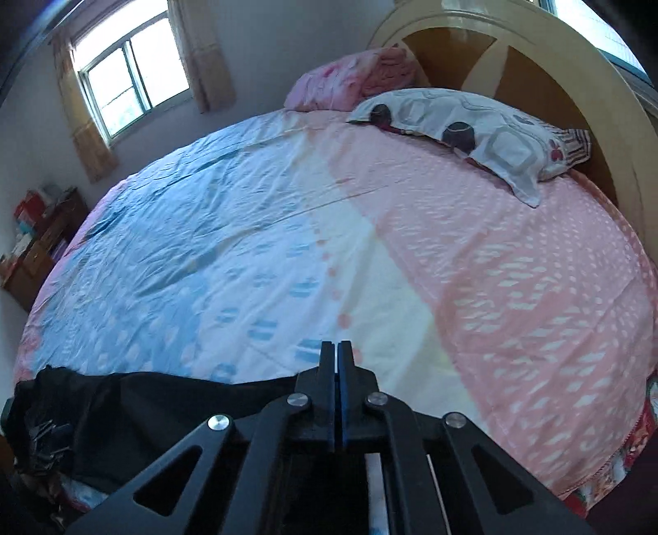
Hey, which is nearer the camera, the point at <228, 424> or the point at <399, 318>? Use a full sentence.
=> Of the point at <228, 424> and the point at <399, 318>, the one in front from the camera's view is the point at <228, 424>.
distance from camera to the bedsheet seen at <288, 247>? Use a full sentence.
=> From where the picture was taken, the bedsheet seen at <288, 247> is about 32.6 centimeters away.
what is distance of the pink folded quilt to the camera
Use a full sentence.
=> The scene depth at the pink folded quilt is 73.5 centimeters.
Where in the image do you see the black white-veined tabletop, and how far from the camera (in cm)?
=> I can't see the black white-veined tabletop here.
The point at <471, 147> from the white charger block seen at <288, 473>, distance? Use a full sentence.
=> The camera can't see the white charger block from here.
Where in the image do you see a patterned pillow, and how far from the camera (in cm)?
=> <473, 119>, 36.6 centimeters
